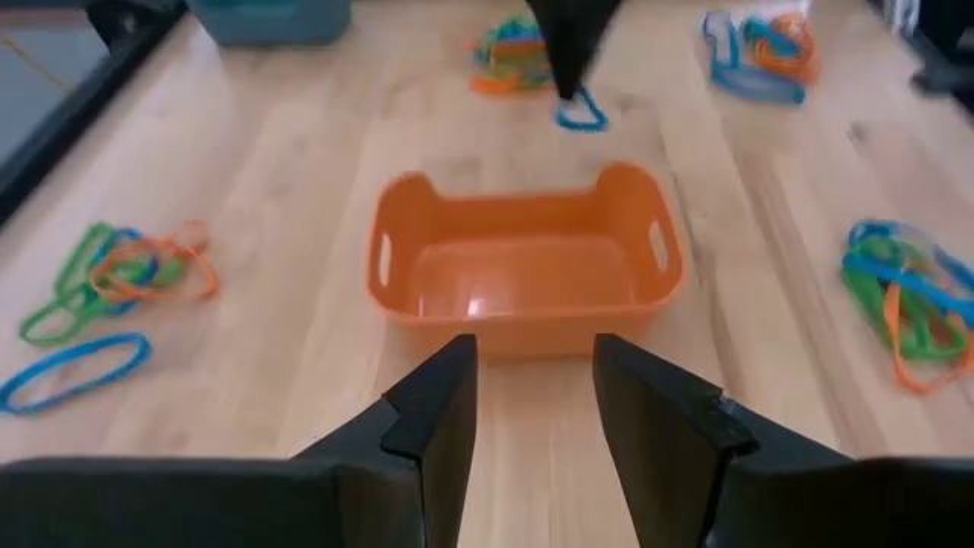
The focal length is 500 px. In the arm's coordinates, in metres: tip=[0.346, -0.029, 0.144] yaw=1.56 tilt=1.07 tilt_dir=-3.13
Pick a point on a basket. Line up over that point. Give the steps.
Basket: at (522, 262)
Spot straight below the gripper: (527, 537)
Gap right in the picture ≈ 0.003 m
Gap up in the picture ≈ 0.152 m
Picture right, in the arm's axes = (cos(yaw), sin(yaw)) = (cos(1.56), sin(1.56)) = (0.011, 1.000)
Picture up, in the arm's axes = (-sin(yaw), cos(yaw)) = (-1.000, 0.011)
Move = gap right × picture right + gap up × picture up = 0.003 × (0.011, 1.000) + 0.152 × (-1.000, 0.011) = (-0.152, 0.005) m
Goal = tip + move = (0.346, -0.029) + (-0.152, 0.005) = (0.194, -0.024) m
Distance to move = √((-0.152)² + 0.005²) = 0.152 m
Lined up already (within 0.02 m)? 0.152 ≥ 0.02, so no
